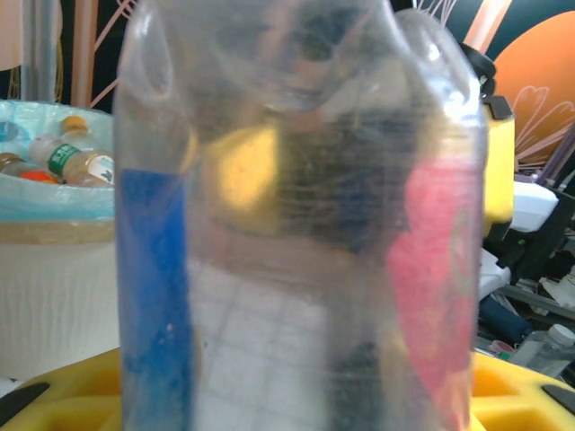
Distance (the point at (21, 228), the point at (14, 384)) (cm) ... 25.3
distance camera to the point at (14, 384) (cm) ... 44.6
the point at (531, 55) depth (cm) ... 60.3
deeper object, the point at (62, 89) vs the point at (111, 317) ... point at (62, 89)
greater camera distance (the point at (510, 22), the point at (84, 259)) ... point at (510, 22)
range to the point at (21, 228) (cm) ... 32.7
